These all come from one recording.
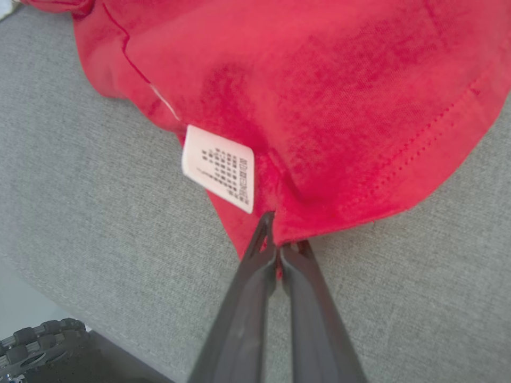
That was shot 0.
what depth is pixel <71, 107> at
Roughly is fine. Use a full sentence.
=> Pixel <71, 107> lies at roughly 151 mm from the camera.
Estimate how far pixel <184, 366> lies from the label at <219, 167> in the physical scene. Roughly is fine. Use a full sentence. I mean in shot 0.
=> Going straight from the label at <219, 167> to pixel <184, 366> covers 99 mm.
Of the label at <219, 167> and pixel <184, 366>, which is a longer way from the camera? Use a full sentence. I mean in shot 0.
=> Between the label at <219, 167> and pixel <184, 366>, the greater distance from the camera belongs to pixel <184, 366>.
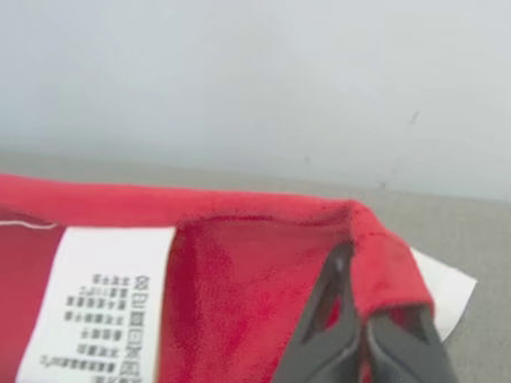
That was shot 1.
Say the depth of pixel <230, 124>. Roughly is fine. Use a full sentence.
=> The camera is separated from pixel <230, 124> by 642 mm.
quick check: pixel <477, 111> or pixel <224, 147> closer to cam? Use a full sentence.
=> The nearer to the camera, of pixel <477, 111> and pixel <224, 147>, is pixel <477, 111>.
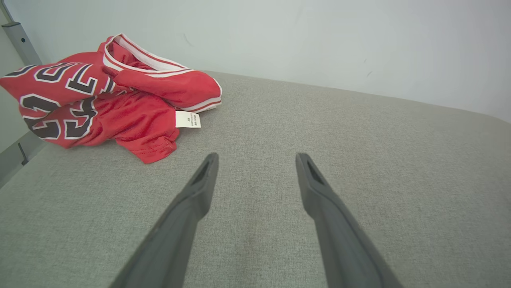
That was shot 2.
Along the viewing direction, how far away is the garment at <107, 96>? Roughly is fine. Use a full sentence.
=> From the viewpoint of this photo, the garment at <107, 96> is 238 mm away.
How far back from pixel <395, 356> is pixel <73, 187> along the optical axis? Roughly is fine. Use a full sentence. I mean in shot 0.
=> Compared with pixel <395, 356>, pixel <73, 187> is farther from the lens by 51 mm.
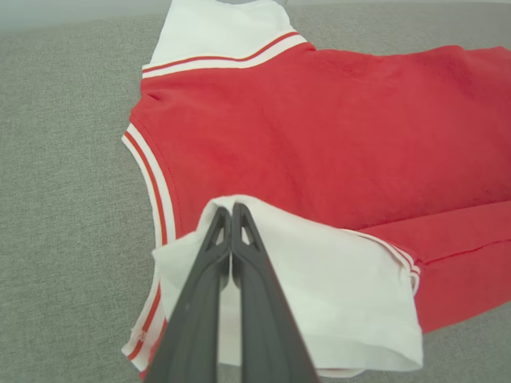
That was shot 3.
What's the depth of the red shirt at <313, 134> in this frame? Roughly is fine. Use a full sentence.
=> Seen from the camera, the red shirt at <313, 134> lies at a depth of 207 mm.
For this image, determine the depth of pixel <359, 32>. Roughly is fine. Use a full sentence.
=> From where the picture was taken, pixel <359, 32> is about 290 mm away.
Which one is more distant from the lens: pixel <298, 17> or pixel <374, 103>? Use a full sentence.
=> In terms of distance to the camera, between pixel <298, 17> and pixel <374, 103> the larger belongs to pixel <298, 17>.
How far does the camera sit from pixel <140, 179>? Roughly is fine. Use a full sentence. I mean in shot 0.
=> Along the camera's viewing axis, pixel <140, 179> is 134 mm out.
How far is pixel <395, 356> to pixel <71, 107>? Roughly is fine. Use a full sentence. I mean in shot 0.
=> Measured in 3D, the distance from pixel <395, 356> to pixel <71, 107> is 197 mm.
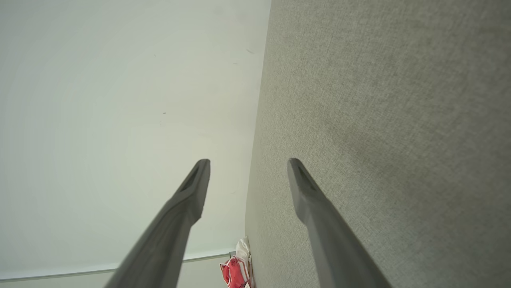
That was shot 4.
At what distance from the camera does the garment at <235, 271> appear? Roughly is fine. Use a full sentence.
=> The camera's distance to the garment at <235, 271> comes out to 474 mm.
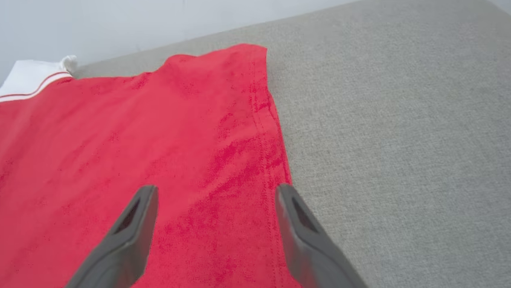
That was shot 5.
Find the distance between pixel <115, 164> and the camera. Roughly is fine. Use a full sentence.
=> Along the camera's viewing axis, pixel <115, 164> is 266 mm out.
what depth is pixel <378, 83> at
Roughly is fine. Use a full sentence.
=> The picture puts pixel <378, 83> at a depth of 303 mm.
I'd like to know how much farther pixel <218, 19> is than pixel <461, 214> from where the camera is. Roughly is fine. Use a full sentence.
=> Pixel <218, 19> sits deeper in the scene than pixel <461, 214>, by 356 mm.
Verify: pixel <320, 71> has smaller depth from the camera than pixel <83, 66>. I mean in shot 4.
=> yes
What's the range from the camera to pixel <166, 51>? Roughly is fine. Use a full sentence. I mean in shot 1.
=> The camera is separated from pixel <166, 51> by 616 mm.
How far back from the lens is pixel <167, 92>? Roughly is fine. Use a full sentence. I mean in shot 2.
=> The camera sees pixel <167, 92> at a depth of 259 mm.
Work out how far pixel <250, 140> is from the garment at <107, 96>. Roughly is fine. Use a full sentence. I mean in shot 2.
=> A string stretched from pixel <250, 140> to the garment at <107, 96> would measure 189 mm.
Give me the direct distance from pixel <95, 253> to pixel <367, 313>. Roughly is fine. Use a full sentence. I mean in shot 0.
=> The straight-line distance between pixel <95, 253> and pixel <367, 313> is 132 mm.
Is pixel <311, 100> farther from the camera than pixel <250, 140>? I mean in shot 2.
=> yes
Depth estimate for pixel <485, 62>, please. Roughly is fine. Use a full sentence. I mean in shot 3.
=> The camera's distance to pixel <485, 62> comes out to 259 mm.
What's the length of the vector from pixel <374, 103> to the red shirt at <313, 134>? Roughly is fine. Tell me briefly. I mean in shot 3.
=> Straight-line distance, pixel <374, 103> to the red shirt at <313, 134>: 74 mm.
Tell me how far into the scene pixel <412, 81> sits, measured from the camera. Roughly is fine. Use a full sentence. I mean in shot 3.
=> Looking through the camera, pixel <412, 81> is about 257 mm away.
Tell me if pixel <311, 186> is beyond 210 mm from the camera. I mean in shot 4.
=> no
